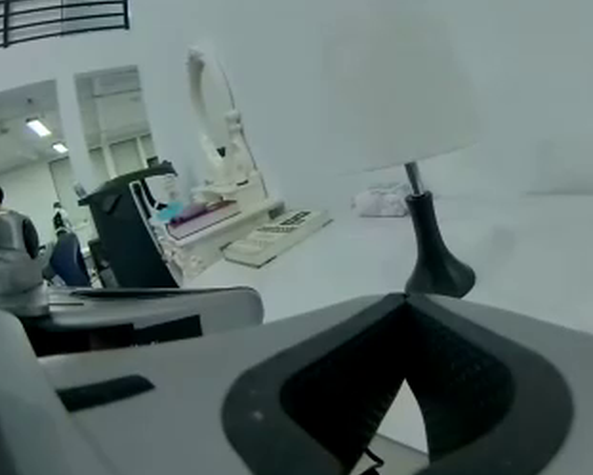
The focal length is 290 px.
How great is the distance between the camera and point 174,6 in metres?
1.534

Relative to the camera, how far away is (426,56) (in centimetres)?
21.3

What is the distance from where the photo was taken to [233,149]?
1.449 m

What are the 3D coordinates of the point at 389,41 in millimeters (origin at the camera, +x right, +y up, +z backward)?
(76, 180, -216)

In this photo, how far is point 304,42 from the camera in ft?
2.607

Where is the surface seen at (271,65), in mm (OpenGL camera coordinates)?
(-127, 616, -979)

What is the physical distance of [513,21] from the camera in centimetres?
32.8

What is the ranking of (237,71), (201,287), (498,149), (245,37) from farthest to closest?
(237,71) → (245,37) → (201,287) → (498,149)

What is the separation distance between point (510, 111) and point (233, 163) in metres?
1.318

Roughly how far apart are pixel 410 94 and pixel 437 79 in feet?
0.106

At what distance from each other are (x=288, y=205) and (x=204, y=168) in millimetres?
872

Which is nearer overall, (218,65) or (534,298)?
(534,298)

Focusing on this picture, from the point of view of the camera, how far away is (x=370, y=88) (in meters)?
0.238

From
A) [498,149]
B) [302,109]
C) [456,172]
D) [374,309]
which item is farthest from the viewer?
[302,109]

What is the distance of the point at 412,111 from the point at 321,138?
73.2 centimetres

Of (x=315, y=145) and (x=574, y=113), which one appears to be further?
(x=315, y=145)

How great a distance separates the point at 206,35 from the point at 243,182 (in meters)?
0.780

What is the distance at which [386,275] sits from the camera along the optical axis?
0.465 metres

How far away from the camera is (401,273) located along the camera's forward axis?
450 mm

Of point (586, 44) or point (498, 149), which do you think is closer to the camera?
point (586, 44)

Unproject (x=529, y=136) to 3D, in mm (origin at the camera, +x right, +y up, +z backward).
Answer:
(449, 182, -416)

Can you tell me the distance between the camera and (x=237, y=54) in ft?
3.746

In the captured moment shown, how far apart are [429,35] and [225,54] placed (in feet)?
4.231
